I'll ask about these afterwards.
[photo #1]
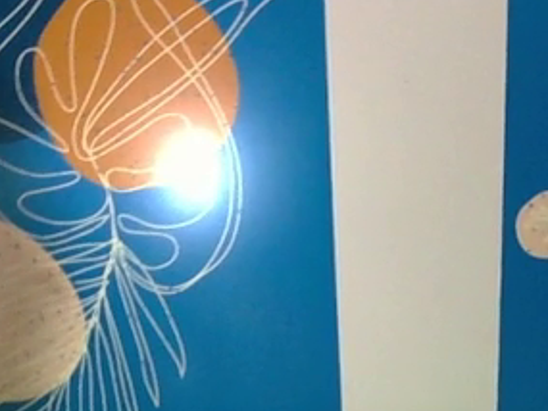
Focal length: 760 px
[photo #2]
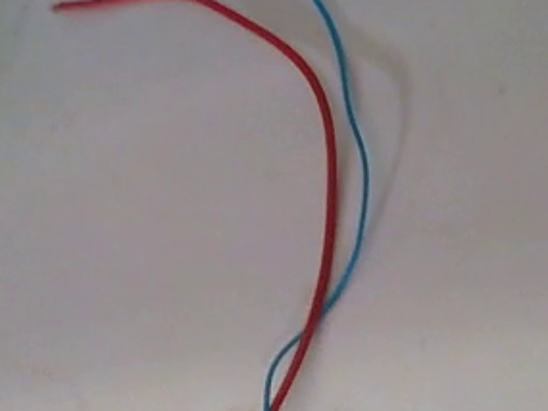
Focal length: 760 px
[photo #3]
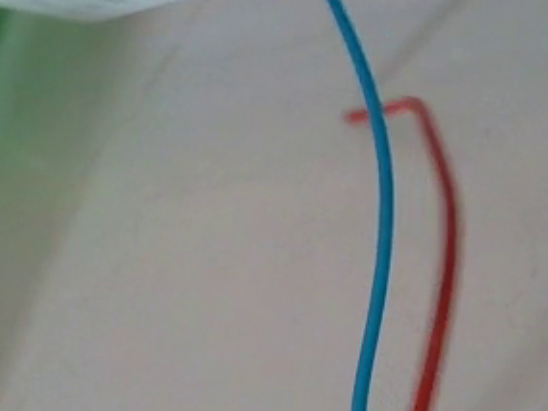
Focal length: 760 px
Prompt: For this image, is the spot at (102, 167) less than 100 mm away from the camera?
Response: no

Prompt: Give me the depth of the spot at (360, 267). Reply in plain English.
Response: Estimated at 206 mm.

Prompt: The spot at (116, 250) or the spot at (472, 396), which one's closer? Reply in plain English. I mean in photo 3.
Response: the spot at (472, 396)

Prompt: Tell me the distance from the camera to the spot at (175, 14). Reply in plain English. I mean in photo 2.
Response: 280 mm.

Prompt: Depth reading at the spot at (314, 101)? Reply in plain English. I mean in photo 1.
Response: Depth: 554 mm.

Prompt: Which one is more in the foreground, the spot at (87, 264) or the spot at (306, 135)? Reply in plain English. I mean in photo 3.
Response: Pretty sure it's the spot at (306, 135).

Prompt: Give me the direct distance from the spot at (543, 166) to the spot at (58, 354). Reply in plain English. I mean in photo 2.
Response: Looks like 194 mm.

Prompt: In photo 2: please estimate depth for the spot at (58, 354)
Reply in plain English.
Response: It's roughly 298 mm from the lens.

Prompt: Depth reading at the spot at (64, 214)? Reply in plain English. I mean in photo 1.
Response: The spot at (64, 214) sits about 628 mm away.

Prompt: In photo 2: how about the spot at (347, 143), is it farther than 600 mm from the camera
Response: no

